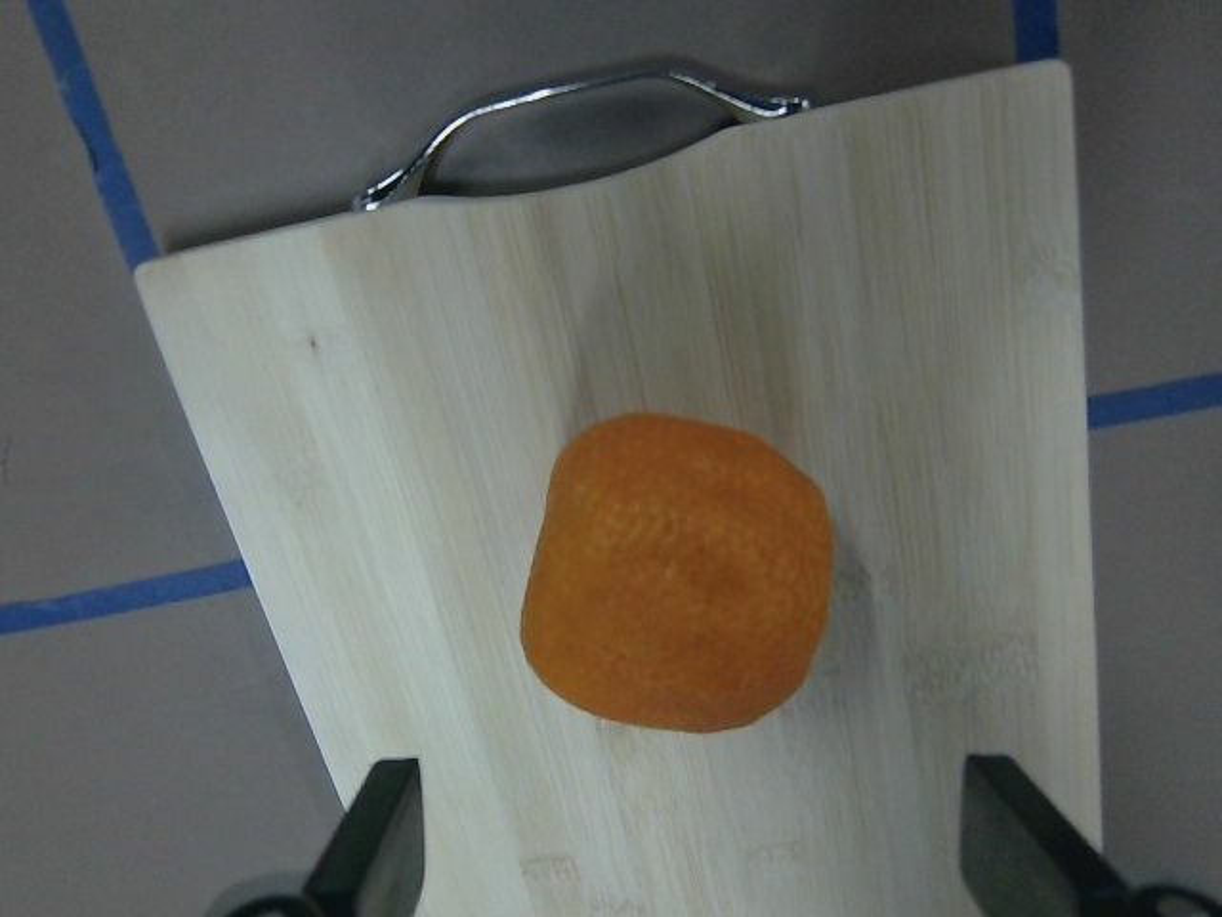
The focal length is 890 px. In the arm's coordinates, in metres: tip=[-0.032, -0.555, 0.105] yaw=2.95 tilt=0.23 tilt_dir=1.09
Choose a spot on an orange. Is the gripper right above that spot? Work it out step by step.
Orange: pixel (680, 583)
Going straight down, the gripper lands at: (684, 691)
Error right in the picture ≈ -0.001 m
Error up in the picture ≈ 0.024 m
Picture right, in the arm's axes = (cos(yaw), sin(yaw)) = (cos(2.95), sin(2.95)) = (-0.982, 0.190)
Picture up, in the arm's axes = (-sin(yaw), cos(yaw)) = (-0.190, -0.982)
Move = error right · picture right + error up · picture up = -0.001 · (-0.982, 0.190) + 0.024 · (-0.190, -0.982) = (-0.004, -0.024) m
Goal = tip + move = (-0.032, -0.555) + (-0.004, -0.024) = (-0.036, -0.579) m
Length of the move = √((-0.004)² + (-0.024)²) = 0.024 m
Lined up (within 0.02 m)? 0.024 ≥ 0.02, so no
